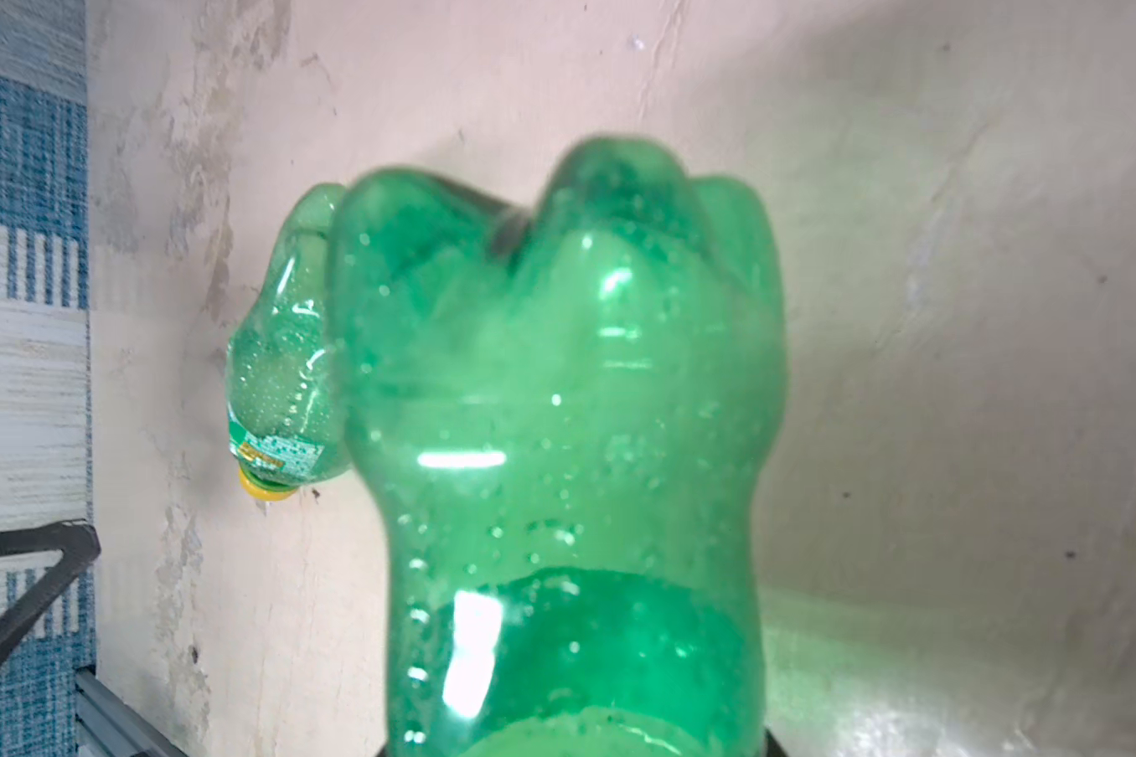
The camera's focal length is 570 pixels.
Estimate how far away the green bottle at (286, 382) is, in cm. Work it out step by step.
Actual size ≈ 10.8 cm
Opposite edges: (284, 221), (288, 495)
Size in the image = √((288 - 284)² + (495 - 221)²) = 274 px
Depth = focal length · actual size / size in the image = 570 · 10.8 / 274 = 22.5 cm
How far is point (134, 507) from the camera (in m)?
0.474
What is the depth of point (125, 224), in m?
0.482
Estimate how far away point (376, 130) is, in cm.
25.1
